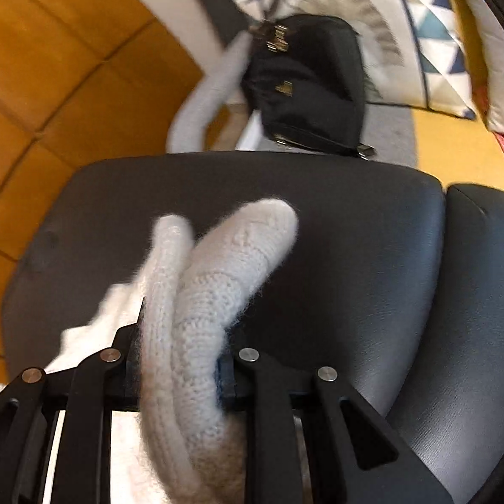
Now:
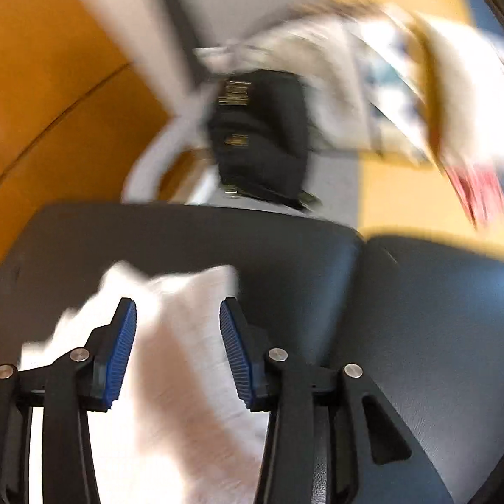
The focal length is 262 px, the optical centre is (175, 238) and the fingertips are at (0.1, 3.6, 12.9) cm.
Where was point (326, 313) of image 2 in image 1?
[424, 267]
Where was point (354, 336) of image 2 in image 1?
[457, 296]
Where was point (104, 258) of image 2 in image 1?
[150, 214]
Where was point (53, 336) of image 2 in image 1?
[96, 319]
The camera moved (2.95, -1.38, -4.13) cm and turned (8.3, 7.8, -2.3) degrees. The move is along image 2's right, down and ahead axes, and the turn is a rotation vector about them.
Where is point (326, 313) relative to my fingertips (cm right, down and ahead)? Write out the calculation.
Same point in image 1: (424, 267)
Lens distortion: too large to triangulate
Depth ≈ 16.5 cm
Right of the camera ≈ 11.2 cm
Down from the camera ≈ 5.6 cm
From the fingertips = (right, down, depth) - fingertips = (11.2, 5.6, 16.5) - (0.1, 3.6, 12.9) = (11.1, 2.0, 3.6) cm
Would closing now pinch that exact spot? no
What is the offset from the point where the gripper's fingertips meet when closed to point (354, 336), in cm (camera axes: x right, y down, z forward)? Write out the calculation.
Same point in image 1: (457, 296)
Lens distortion: too large to triangulate
Depth ≈ 14.2 cm
Right of the camera ≈ 12.5 cm
Down from the camera ≈ 6.9 cm
From the fingertips = (right, down, depth) - fingertips = (12.5, 6.9, 14.2) - (0.1, 3.6, 12.9) = (12.4, 3.3, 1.3) cm
Would closing now pinch that exact spot? no
